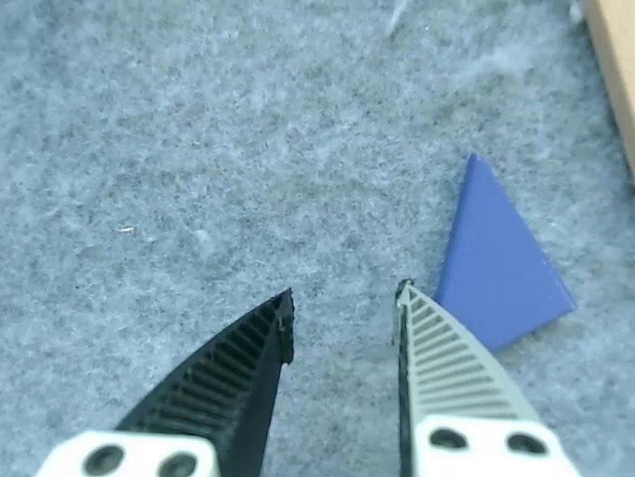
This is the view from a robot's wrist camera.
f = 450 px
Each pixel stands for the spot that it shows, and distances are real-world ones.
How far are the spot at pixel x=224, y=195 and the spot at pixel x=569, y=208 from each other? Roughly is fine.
The segment joining the spot at pixel x=224, y=195 and the spot at pixel x=569, y=208 has a length of 9 centimeters.
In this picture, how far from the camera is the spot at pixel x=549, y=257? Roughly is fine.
The photo places the spot at pixel x=549, y=257 at a depth of 12 centimeters.
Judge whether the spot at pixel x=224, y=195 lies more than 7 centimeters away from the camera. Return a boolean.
true
